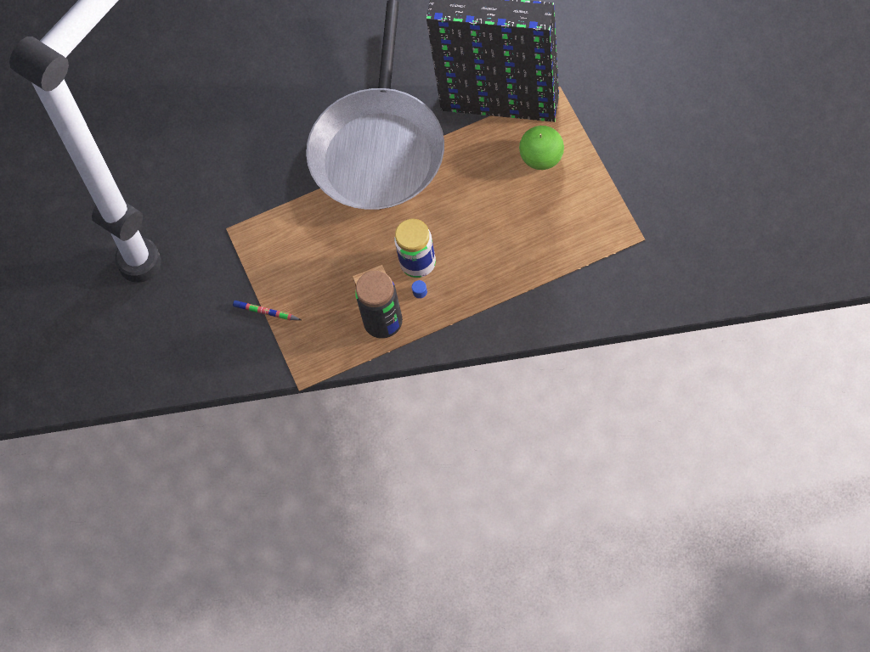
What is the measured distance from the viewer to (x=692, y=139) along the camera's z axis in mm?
3499

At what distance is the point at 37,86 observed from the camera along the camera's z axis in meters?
2.89

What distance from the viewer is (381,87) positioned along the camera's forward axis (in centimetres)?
354.1

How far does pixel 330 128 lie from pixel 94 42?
49.1cm

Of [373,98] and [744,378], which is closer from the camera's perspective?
[373,98]

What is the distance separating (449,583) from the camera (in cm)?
412.8

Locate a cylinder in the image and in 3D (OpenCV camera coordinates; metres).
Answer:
(419, 289), at (-0.026, -0.062, 3.396)

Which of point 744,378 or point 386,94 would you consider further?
point 744,378

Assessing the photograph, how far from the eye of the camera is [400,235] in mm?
3341

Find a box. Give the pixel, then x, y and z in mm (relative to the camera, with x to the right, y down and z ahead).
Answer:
(495, 57), at (101, -448, 3369)

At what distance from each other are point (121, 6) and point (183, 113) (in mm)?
266

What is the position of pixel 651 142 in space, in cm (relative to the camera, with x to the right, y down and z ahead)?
(37.4, -31.8, 350.4)

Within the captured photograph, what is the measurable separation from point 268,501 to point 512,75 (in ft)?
4.06

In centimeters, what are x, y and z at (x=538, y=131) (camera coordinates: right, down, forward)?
(17.6, -33.2, 344.9)

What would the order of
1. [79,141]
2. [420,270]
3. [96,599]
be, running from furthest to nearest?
[96,599] > [420,270] > [79,141]

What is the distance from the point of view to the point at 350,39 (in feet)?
11.95

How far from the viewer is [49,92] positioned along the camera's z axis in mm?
2924

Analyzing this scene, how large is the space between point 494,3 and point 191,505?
144.4cm

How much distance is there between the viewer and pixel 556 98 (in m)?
3.52
